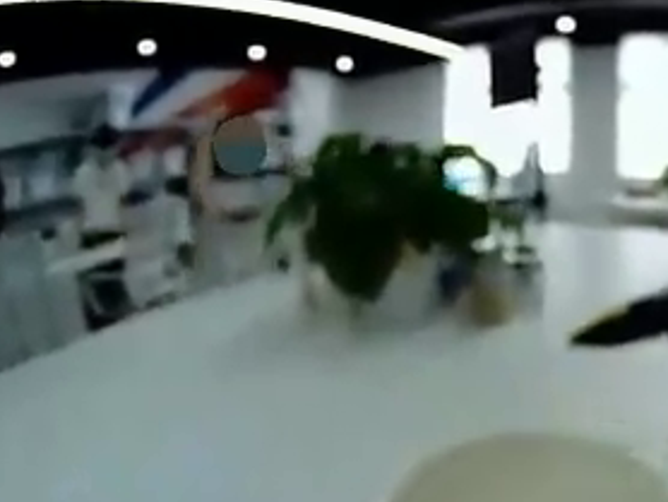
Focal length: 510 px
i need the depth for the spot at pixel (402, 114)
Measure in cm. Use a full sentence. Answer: The spot at pixel (402, 114) lies at roughly 668.4 cm from the camera.
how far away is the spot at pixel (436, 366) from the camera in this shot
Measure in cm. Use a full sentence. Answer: Looking through the camera, the spot at pixel (436, 366) is about 60.9 cm away.
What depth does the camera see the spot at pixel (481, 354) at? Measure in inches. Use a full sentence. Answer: Seen from the camera, the spot at pixel (481, 354) lies at a depth of 24.8 in.
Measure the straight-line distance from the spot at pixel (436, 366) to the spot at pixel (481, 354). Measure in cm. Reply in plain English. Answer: Straight-line distance, the spot at pixel (436, 366) to the spot at pixel (481, 354): 6.9 cm.
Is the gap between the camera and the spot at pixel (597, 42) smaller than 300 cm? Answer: No
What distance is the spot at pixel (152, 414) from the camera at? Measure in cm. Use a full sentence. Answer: The spot at pixel (152, 414) appears at a camera distance of 58.8 cm.
